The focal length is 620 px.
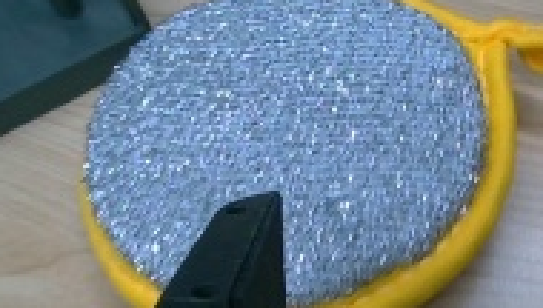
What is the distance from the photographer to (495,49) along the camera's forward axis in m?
0.17

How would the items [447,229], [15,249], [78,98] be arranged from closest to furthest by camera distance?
[447,229] → [15,249] → [78,98]

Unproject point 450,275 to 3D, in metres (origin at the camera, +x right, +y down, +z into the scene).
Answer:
(0.043, 0.029, 0.144)

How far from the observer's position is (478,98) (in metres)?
0.16

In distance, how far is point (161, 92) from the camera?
0.18 metres

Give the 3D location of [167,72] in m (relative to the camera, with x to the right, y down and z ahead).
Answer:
(-0.027, -0.022, 0.179)

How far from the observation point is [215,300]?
0.238 feet

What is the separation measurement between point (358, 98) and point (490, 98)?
0.04 meters

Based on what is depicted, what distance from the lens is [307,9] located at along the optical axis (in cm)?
17.9

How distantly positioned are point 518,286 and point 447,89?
0.184 feet

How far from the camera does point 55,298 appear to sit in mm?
187

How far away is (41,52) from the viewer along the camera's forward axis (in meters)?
0.22

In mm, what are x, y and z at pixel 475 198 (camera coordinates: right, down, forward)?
(50, 11, 147)

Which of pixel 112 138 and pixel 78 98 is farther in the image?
pixel 78 98

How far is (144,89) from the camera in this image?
17.8 centimetres

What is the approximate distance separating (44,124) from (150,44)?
0.190ft

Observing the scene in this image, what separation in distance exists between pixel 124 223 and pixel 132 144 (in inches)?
0.89

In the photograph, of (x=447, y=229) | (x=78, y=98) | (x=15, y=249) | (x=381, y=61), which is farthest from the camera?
(x=78, y=98)

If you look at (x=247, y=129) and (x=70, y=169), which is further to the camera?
(x=70, y=169)

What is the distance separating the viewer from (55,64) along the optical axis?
8.45 inches

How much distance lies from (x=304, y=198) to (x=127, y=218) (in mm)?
44

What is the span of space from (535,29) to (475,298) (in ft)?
0.25

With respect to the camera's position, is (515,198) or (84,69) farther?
(84,69)
